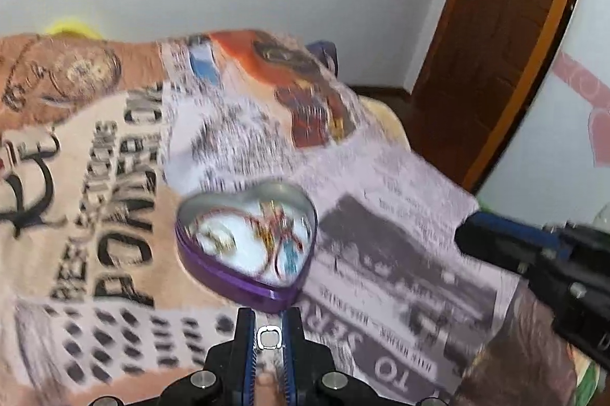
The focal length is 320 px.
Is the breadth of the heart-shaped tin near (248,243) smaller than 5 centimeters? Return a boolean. false
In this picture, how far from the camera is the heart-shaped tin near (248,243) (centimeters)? approx. 21.8 centimeters
